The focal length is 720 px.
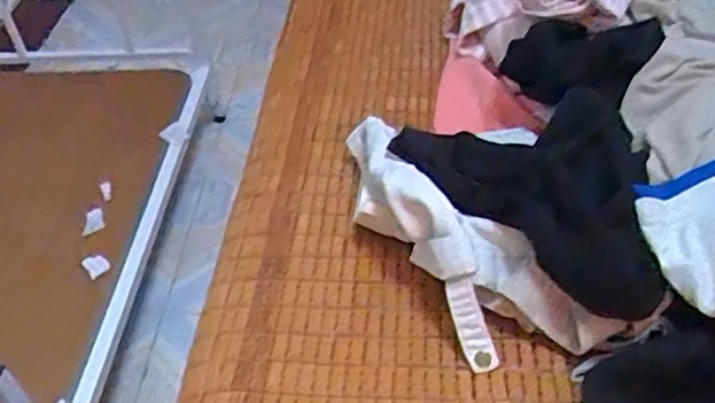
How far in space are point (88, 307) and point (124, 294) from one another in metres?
0.38

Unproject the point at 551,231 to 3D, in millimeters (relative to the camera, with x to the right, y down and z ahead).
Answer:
(171, 26, 631)

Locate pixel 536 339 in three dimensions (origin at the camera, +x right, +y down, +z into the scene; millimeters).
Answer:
(161, 124, 642)

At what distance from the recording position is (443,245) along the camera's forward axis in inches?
24.78

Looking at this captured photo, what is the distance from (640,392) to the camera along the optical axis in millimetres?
591

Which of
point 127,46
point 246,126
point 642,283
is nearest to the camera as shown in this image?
point 642,283

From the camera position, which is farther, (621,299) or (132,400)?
(132,400)

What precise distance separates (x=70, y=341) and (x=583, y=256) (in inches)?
49.09

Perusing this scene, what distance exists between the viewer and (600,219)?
1.976 feet

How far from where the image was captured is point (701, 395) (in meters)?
0.57

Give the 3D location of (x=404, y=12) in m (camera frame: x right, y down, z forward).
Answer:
(0.074, -0.295, 1.131)

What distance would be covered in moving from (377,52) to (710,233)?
0.61 metres

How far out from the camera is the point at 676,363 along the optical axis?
0.58m

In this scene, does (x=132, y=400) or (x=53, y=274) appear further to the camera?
(x=53, y=274)

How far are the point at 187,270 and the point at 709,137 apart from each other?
3.498 ft

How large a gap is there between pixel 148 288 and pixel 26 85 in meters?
0.65

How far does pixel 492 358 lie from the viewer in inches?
24.59

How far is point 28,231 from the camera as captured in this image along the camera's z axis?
5.203 ft

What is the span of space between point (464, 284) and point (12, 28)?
145.2 centimetres

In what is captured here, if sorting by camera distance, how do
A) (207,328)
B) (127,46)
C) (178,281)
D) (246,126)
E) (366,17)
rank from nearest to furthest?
1. (207,328)
2. (366,17)
3. (178,281)
4. (127,46)
5. (246,126)

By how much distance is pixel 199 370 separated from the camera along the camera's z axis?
0.65 metres

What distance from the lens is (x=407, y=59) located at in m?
1.03

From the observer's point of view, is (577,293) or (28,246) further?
(28,246)
